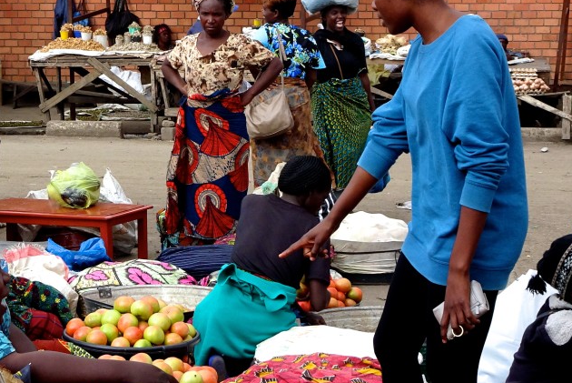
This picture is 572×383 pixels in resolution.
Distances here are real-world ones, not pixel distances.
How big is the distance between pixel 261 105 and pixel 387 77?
7.87 metres

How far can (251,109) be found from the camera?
6916 mm

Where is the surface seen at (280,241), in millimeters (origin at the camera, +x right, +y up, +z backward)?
(-27, -226, -4541)

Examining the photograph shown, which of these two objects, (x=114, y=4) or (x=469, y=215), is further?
(x=114, y=4)

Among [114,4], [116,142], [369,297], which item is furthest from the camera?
[114,4]

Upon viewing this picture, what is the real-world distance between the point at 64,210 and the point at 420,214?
13.0 feet

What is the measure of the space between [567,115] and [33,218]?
8970 millimetres

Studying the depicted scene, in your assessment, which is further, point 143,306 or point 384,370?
point 143,306

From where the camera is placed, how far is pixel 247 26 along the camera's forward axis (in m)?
16.5

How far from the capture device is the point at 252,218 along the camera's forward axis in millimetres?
4692

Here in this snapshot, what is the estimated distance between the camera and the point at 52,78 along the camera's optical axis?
1776 cm

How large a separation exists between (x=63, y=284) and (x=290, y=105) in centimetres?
260

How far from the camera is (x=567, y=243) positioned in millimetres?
3429

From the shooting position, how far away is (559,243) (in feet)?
11.3

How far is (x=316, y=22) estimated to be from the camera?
633 inches

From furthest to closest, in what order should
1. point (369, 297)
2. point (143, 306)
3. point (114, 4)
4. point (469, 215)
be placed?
point (114, 4) → point (369, 297) → point (143, 306) → point (469, 215)

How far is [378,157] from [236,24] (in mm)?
13381

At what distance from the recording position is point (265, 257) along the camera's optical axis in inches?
179

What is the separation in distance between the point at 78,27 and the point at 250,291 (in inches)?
451

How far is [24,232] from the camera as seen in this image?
22.9 feet

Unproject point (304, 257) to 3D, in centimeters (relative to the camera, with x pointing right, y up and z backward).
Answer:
(8, -30, -458)

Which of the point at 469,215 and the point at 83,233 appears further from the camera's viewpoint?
the point at 83,233

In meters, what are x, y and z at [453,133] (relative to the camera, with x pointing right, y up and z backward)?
(0.48, 0.17, -2.90)
